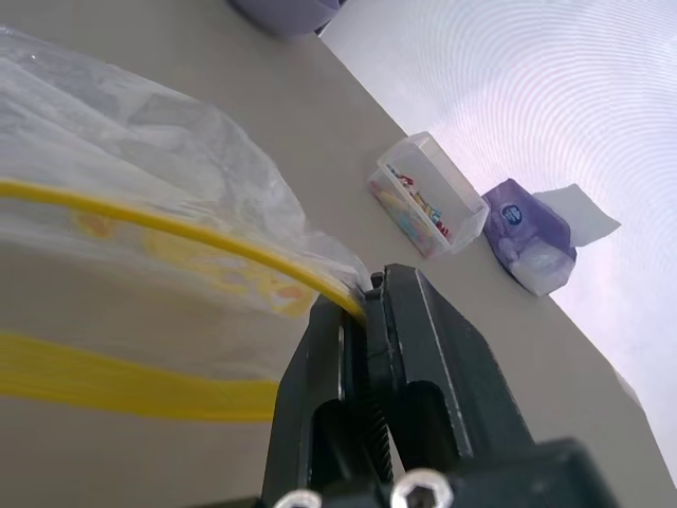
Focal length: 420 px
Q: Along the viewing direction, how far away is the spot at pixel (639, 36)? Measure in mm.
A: 595 mm
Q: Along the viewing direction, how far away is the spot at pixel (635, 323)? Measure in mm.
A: 777 mm
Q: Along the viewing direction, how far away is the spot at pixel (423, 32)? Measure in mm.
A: 691 mm
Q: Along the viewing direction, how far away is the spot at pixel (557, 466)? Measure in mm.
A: 46 mm
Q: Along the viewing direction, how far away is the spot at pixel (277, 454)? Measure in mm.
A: 61 mm
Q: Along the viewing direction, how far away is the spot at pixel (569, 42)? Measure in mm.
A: 629 mm
